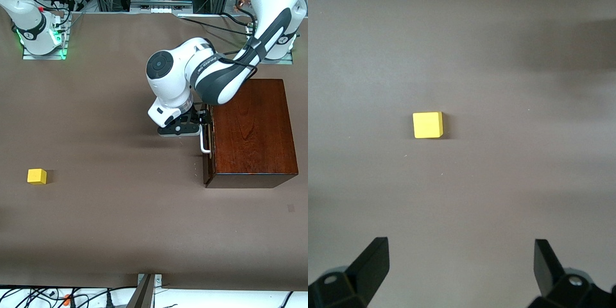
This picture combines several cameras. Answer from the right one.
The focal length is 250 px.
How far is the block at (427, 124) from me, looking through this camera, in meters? 0.488 m
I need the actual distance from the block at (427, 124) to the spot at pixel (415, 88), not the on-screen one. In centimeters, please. 9.4 cm
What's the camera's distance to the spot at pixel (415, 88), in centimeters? 52.7 cm
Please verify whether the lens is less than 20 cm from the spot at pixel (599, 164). No
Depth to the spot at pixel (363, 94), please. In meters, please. 0.541 m
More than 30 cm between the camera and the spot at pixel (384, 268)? No
